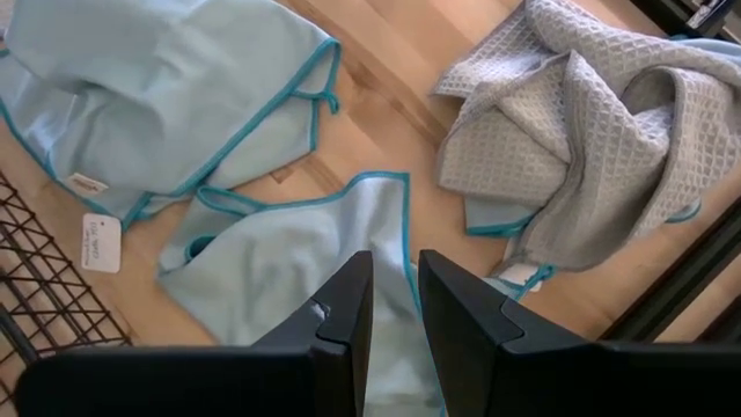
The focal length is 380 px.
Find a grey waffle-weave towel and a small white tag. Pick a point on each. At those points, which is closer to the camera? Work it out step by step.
Grey waffle-weave towel: at (595, 134), depth ≈ 25.2 cm
Small white tag: at (101, 226), depth ≈ 32.6 cm
Compare the depths: 25.2 < 32.6
Answer: grey waffle-weave towel
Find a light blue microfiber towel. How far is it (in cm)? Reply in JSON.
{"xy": [252, 254], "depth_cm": 30.8}
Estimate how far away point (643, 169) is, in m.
0.25
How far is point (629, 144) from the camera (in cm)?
24.1
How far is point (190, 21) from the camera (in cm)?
29.1
